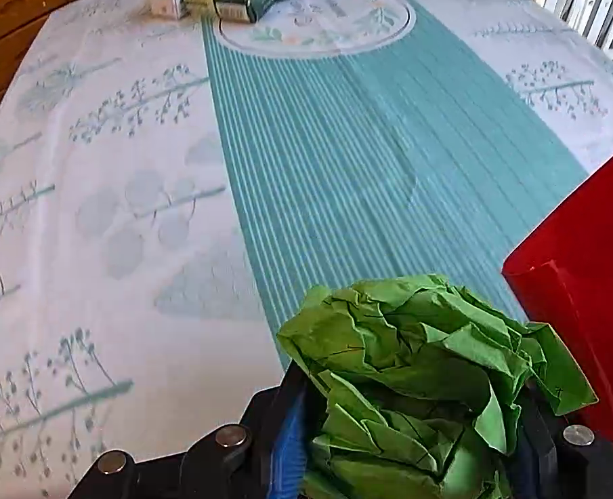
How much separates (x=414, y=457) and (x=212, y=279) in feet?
0.545

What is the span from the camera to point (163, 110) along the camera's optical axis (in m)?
0.316

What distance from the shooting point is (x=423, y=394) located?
0.300ft

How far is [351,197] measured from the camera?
9.92 inches

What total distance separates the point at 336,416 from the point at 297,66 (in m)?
0.314

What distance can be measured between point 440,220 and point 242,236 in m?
0.116

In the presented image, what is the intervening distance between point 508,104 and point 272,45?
22.1 cm

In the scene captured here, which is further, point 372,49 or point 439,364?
point 372,49

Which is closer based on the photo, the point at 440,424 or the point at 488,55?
the point at 440,424

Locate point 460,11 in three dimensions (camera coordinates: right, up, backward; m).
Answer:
(0.163, 0.277, -0.401)

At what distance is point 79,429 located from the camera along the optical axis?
0.183m

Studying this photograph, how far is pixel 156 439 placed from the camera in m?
0.180

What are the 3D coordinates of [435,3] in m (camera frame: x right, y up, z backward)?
(0.136, 0.291, -0.412)

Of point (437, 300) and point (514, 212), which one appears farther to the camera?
point (514, 212)

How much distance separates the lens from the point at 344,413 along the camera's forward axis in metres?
0.089

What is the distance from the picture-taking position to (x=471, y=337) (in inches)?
3.51

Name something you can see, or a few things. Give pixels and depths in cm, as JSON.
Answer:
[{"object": "crumpled green paper ball", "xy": [418, 387], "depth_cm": 9.2}]

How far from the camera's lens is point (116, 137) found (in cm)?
30.3
